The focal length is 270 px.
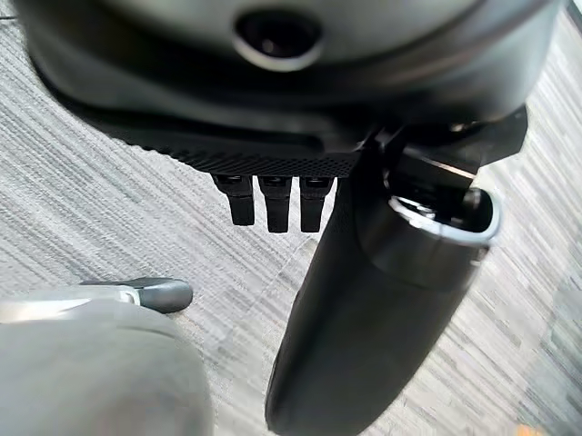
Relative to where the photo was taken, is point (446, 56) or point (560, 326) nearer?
point (446, 56)

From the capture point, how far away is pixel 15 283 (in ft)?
1.505

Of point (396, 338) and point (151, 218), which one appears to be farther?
point (151, 218)

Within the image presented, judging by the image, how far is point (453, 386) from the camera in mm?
788

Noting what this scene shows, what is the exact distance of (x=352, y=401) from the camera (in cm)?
7.8

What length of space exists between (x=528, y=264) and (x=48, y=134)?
135.2 centimetres

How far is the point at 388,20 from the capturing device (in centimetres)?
3.6

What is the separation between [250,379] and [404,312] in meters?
0.624

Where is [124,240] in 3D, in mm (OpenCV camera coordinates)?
(-337, 22, 517)

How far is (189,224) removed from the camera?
1.829ft

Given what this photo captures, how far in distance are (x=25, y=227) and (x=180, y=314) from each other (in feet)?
0.983

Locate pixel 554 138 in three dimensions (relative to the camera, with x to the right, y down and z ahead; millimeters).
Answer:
(983, -355, 1080)

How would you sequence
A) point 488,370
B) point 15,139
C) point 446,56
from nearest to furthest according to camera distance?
point 446,56
point 15,139
point 488,370

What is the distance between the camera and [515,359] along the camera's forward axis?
0.895 metres

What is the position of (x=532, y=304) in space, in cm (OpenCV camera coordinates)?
(78.4, 26.2, 94.8)

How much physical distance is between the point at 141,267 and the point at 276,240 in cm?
27.1

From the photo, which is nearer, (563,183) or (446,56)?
(446,56)

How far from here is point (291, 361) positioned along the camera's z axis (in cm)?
7.8

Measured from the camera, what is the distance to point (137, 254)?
0.521m

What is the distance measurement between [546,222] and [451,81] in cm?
130.7

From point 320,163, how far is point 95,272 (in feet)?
1.901

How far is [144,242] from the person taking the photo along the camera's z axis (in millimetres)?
528

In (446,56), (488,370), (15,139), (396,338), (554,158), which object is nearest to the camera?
(446,56)
